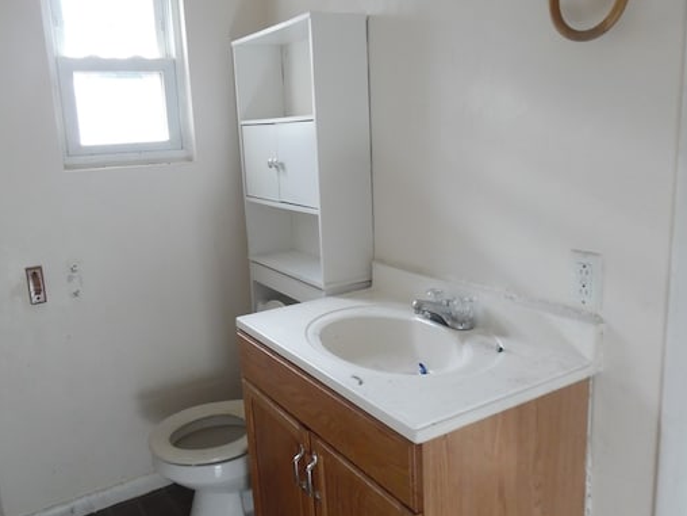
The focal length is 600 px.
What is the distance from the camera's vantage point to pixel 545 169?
1399mm

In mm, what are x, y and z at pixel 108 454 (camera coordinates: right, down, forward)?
(-936, 782, 2347)

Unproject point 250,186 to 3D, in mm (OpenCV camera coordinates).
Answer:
(-364, -281, 2328)

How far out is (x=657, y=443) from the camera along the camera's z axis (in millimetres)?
1264

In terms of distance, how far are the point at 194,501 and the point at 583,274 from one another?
5.31ft

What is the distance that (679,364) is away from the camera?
3.94 ft

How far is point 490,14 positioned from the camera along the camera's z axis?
1.47 m

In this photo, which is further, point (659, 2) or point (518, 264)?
point (518, 264)

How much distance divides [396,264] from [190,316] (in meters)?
0.96

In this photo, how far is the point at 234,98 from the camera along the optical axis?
238 cm

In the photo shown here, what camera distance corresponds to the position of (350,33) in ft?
6.10

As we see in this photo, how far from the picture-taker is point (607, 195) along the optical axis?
1.28 meters

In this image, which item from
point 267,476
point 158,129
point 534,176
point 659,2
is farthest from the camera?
point 158,129

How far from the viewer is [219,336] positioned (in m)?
2.52

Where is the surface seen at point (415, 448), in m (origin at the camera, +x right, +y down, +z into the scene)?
(0.14, 0.36, 1.14)

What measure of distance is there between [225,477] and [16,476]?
85cm

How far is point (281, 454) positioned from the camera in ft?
5.51

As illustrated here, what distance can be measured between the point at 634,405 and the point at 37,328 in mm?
1933

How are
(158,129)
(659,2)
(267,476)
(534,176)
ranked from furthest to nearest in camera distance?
(158,129) > (267,476) > (534,176) > (659,2)

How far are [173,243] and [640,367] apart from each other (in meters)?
1.71

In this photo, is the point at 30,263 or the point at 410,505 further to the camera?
the point at 30,263

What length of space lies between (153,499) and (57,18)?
1879 mm

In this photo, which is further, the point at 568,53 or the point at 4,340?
the point at 4,340
